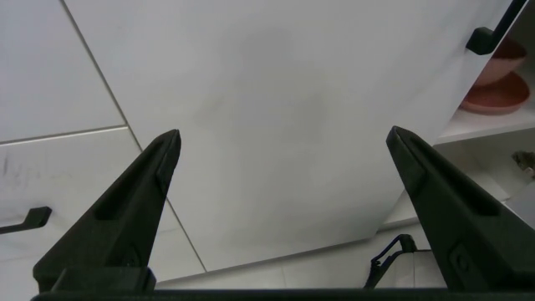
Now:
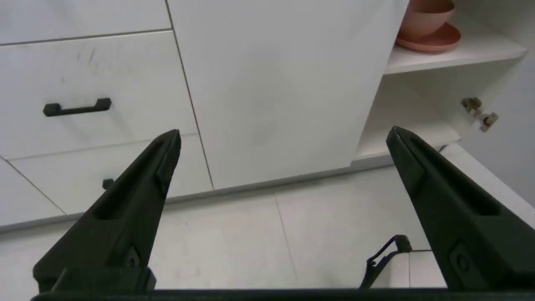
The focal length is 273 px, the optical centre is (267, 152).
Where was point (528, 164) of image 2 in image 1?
out of view
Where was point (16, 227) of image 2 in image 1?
out of view
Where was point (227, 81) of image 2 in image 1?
[219, 177]
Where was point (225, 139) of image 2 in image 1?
[218, 229]
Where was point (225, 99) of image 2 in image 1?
[216, 195]
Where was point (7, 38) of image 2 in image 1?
out of view
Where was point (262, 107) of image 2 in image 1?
[267, 197]
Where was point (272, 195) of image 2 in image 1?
[278, 262]
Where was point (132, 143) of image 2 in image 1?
hidden
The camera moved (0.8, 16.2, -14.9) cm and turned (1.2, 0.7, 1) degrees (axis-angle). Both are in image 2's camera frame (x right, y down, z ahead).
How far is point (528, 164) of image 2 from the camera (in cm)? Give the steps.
Same point in image 1: out of view, so can't triangulate
Depth by eye ~ 67.6 cm
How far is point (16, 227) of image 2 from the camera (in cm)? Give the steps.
Same point in image 1: out of view, so can't triangulate
Depth by eye ~ 73.1 cm
